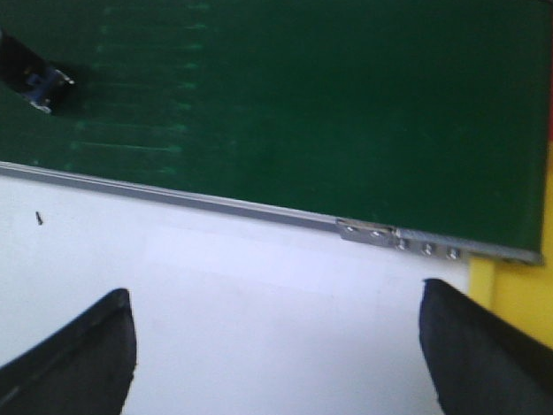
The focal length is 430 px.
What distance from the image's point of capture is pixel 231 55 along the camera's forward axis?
0.938ft

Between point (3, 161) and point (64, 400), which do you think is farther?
point (3, 161)

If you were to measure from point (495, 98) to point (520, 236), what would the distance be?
7.9cm

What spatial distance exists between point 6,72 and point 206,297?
0.203 metres

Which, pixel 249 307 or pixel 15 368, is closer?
pixel 15 368

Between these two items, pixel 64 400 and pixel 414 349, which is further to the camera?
pixel 414 349

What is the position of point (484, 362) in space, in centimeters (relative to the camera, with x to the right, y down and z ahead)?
(4.1, 3.0, 8.6)

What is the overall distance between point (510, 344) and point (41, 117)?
325mm

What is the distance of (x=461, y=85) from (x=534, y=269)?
133 mm

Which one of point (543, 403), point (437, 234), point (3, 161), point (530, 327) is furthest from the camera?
point (3, 161)

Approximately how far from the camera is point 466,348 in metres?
0.092

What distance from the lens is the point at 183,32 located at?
297mm

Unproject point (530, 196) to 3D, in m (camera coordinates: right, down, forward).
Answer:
(0.135, -0.006, 0.232)

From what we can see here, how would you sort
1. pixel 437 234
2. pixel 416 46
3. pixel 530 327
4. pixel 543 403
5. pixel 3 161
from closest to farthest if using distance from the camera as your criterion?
pixel 543 403, pixel 437 234, pixel 416 46, pixel 530 327, pixel 3 161

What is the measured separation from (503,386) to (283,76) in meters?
0.231

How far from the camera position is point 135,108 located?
29.5 centimetres

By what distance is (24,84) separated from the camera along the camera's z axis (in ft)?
0.948

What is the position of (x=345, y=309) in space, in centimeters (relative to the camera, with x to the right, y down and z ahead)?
(4.9, 7.3, 31.2)

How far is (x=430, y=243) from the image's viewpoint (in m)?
0.244

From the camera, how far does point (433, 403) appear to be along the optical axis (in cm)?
28.8

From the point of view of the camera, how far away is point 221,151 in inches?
10.86

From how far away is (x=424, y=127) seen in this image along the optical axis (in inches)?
9.87

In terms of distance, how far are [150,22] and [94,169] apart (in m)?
0.110
